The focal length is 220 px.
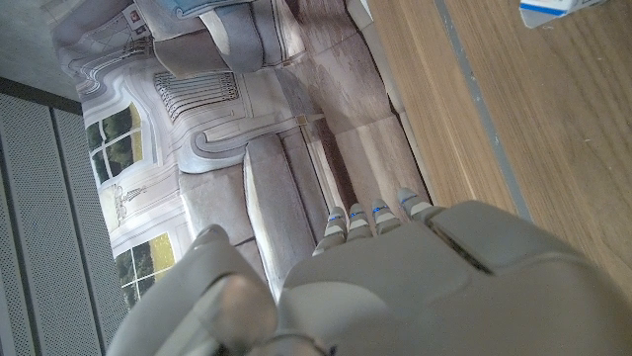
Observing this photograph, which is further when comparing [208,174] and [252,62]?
[252,62]

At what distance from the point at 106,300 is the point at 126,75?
1072 mm

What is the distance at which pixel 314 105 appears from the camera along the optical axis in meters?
0.55

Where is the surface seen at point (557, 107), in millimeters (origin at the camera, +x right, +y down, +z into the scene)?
(194, -61, 177)

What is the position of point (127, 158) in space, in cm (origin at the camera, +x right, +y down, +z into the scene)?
(-50.3, -7.4, 58.2)

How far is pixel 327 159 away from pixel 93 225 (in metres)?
1.34

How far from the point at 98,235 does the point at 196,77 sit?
1.10 metres

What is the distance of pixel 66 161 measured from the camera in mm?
1113

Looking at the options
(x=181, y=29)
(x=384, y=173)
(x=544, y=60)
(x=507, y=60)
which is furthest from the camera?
(x=181, y=29)

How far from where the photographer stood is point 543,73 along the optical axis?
0.587 feet

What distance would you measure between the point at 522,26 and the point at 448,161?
236 millimetres

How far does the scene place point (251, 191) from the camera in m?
0.48

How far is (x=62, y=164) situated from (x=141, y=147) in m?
0.97

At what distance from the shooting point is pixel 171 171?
532 mm

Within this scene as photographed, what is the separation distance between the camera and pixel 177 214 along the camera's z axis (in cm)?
51.0

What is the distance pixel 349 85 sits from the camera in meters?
0.55

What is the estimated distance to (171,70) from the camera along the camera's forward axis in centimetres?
55.9

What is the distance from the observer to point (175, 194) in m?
0.51

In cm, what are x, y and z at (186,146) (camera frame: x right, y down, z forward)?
(-30.6, -9.1, 51.1)

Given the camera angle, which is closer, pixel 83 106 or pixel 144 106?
pixel 144 106

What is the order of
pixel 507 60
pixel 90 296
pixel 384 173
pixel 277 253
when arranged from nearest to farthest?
pixel 507 60 → pixel 277 253 → pixel 384 173 → pixel 90 296

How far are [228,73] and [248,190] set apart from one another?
303 mm
